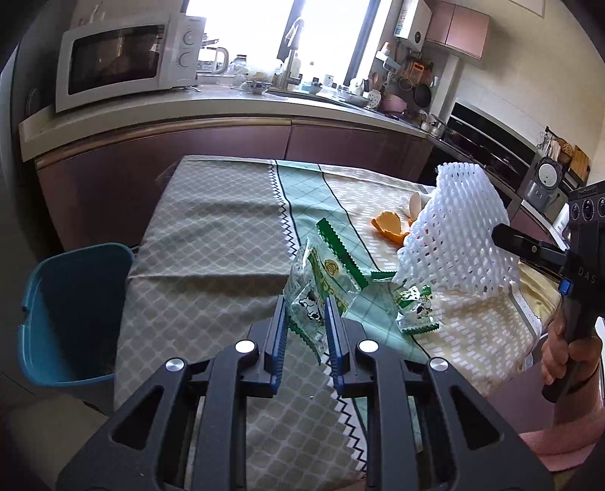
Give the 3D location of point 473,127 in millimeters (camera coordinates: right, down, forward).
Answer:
(1488, -1036, 1473)

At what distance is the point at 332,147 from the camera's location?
0.86 metres

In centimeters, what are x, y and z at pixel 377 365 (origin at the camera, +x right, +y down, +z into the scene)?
(2.4, 4.1, 6.8)

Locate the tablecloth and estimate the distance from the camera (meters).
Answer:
[211,234], 0.225 meters

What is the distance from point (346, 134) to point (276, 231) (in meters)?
0.77

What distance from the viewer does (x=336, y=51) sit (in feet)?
4.19

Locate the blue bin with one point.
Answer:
(71, 314)

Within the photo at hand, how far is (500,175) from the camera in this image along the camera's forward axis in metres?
1.26

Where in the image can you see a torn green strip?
[382,275]

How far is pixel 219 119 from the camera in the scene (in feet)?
1.58

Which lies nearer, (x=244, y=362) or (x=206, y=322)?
(x=244, y=362)

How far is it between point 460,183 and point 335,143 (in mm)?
782

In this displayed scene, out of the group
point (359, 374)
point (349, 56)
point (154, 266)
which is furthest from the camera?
point (349, 56)

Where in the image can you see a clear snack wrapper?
(319,291)

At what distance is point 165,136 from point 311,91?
1.08 metres

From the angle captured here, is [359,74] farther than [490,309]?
Yes

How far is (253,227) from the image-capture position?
0.825ft

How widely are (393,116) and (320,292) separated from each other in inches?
77.11

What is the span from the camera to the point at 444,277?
147 mm

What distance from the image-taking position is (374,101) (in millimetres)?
1537

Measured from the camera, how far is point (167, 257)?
186mm
